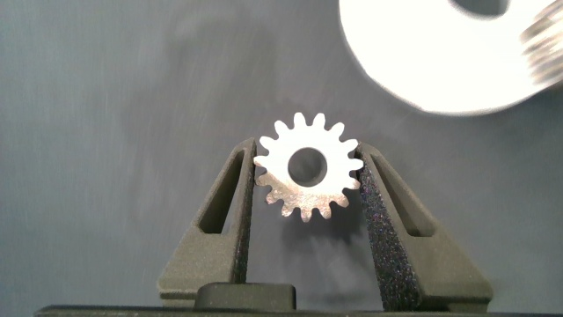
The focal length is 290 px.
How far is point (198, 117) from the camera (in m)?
0.169
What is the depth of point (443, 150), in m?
0.164
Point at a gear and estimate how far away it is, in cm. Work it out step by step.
Pixel: (305, 136)
Edge pixels: (302, 114), (314, 208)
Apparent span = √((314 - 302)² + (208 - 114)²) = 95 px
True span ≈ 3.5 cm
Distance from the camera = focal length × true span / apparent span = 290 × 3.5 / 95 = 10.7 cm
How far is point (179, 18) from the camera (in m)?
0.170
